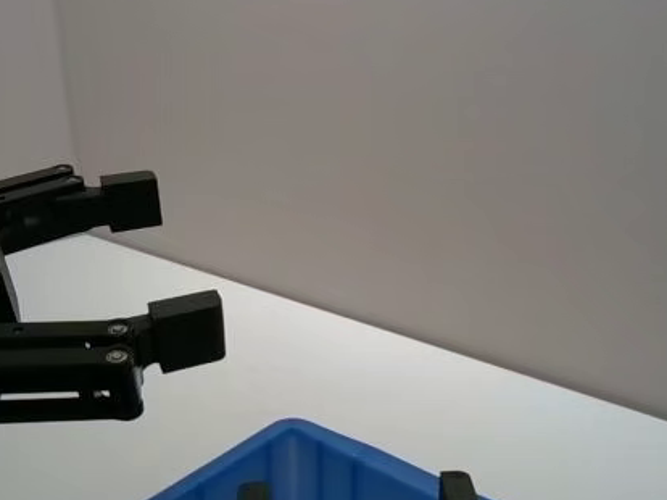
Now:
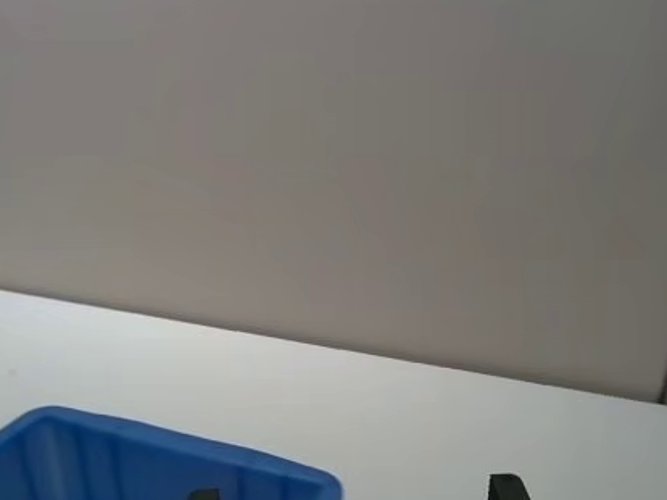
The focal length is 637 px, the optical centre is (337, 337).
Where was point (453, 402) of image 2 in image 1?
out of view
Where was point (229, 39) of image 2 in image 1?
[503, 53]
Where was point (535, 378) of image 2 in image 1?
out of view
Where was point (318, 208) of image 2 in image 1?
[576, 237]
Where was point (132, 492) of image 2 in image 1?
out of view
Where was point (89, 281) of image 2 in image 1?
[324, 287]
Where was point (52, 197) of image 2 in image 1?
[301, 204]
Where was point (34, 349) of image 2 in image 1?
[271, 348]
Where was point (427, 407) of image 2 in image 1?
out of view
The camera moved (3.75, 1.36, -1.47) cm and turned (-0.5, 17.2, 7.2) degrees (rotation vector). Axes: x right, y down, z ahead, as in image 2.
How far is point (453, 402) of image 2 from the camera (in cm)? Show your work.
Same point in image 1: out of view, so can't triangulate
Estimated depth: about 49.8 cm
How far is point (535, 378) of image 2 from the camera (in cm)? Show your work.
Same point in image 1: out of view, so can't triangulate
Estimated depth: about 53.5 cm
